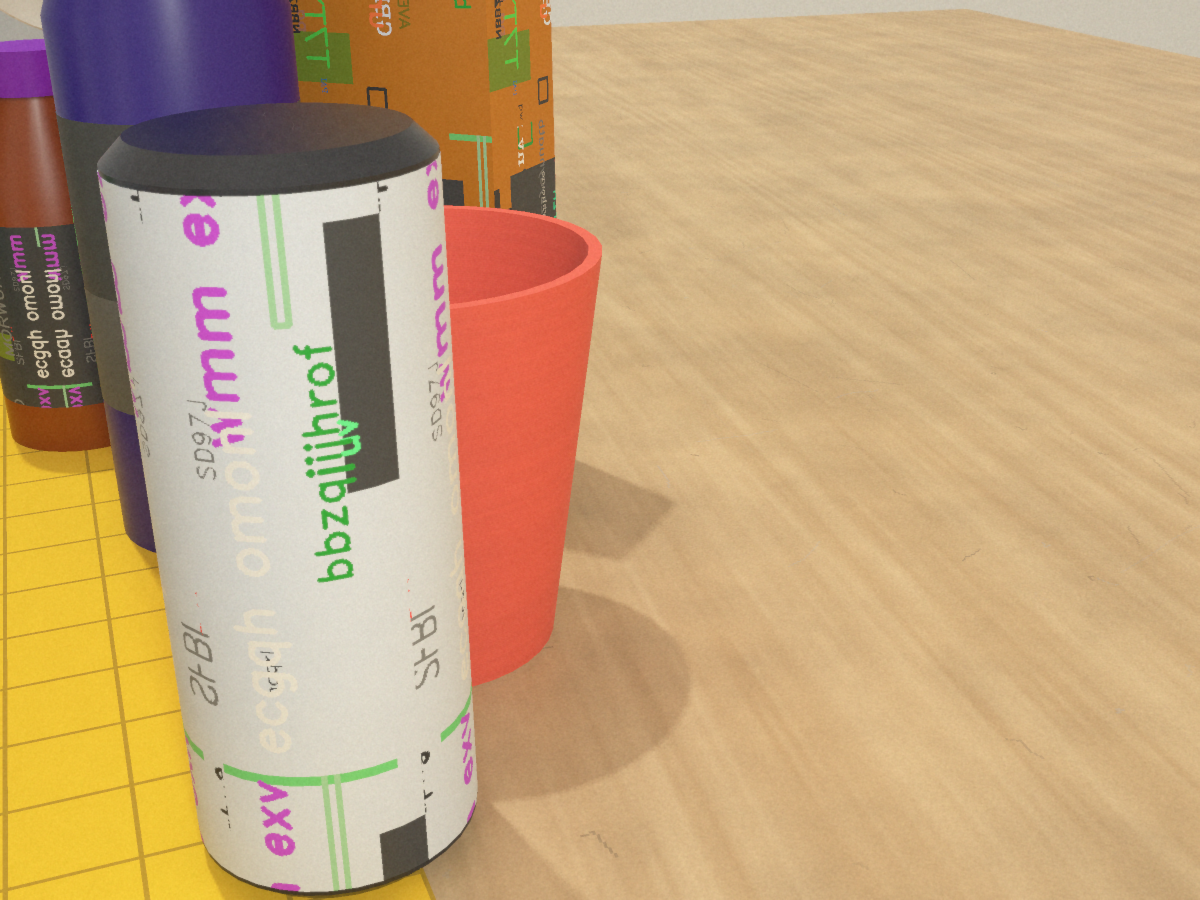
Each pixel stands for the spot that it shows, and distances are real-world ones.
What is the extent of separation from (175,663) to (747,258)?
439 millimetres

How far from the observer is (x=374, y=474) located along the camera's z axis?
222 millimetres

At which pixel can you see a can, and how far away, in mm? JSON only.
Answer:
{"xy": [302, 480], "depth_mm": 218}

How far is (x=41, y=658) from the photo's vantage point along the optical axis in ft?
1.088

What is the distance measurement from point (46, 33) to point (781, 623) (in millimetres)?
226

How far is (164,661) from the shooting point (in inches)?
12.97

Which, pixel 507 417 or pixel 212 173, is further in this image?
pixel 507 417

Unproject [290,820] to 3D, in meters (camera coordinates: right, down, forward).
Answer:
(-0.053, 0.064, 0.243)

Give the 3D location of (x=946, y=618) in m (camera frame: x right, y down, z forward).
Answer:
(0.084, 0.041, 0.343)

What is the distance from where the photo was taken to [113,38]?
324 mm

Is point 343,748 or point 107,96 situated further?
point 107,96

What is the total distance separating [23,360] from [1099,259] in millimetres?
453

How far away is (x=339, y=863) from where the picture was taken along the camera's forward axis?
0.810ft

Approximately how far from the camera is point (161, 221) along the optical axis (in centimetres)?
20.4

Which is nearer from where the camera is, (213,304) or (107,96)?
(213,304)

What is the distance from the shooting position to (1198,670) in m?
0.320

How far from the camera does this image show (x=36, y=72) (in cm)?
41.0
